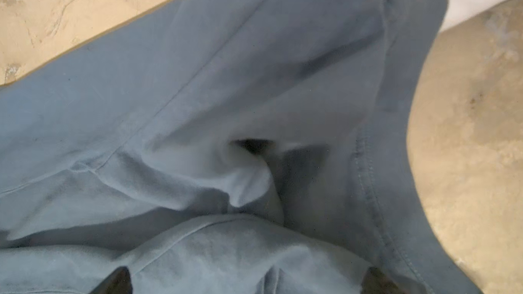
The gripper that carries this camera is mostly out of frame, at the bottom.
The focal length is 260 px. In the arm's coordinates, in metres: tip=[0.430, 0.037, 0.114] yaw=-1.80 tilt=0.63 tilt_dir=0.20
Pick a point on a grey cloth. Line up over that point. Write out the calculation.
Grey cloth: pixel (265, 225)
Going straight down, the gripper lands at: (266, 256)
Offset right in the image ≈ -0.004 m
Offset up in the image ≈ 0.012 m
Image right, in the arm's axes = (cos(yaw), sin(yaw)) = (cos(-1.80), sin(-1.80)) = (-0.227, -0.974)
Image up, in the arm's axes = (-sin(yaw), cos(yaw)) = (0.974, -0.227)
Move = offset right * image right + offset up * image up = -0.004 * (-0.227, -0.974) + 0.012 * (0.974, -0.227) = (0.013, 0.001) m
Goal = tip + move = (0.430, 0.037) + (0.013, 0.001) = (0.443, 0.038) m
Distance to move = sqrt(0.013^2 + 0.001^2) = 0.013 m
Already lined up (within 0.02 m)? 0.013 < 0.02, so yes
